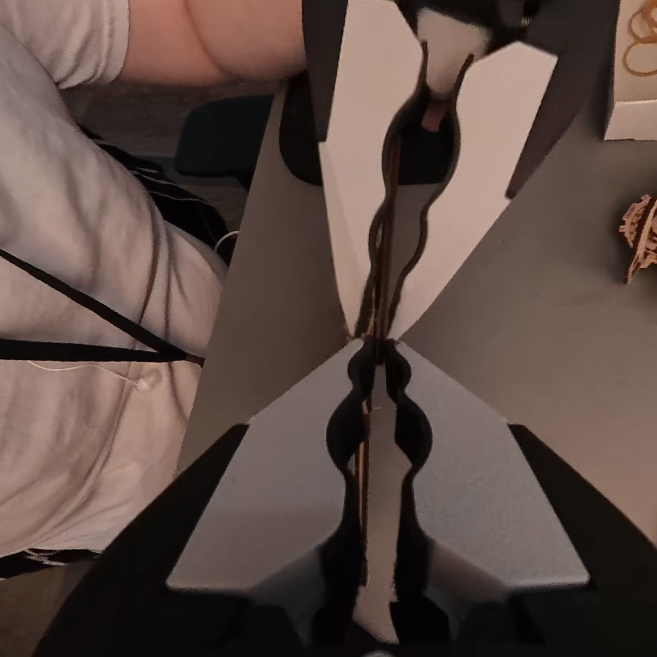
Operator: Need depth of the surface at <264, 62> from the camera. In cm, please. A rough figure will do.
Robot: The camera is 37 cm from the surface at <264, 62>.
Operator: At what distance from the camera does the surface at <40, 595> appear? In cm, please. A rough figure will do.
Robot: Its depth is about 126 cm.
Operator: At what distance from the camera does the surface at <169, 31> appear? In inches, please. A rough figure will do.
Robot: Around 15 in.
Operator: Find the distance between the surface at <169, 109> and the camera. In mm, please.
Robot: Its depth is about 1610 mm.
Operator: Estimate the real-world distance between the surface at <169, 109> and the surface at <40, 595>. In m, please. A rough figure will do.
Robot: Estimated: 1.52 m.
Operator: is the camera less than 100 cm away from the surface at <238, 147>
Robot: yes
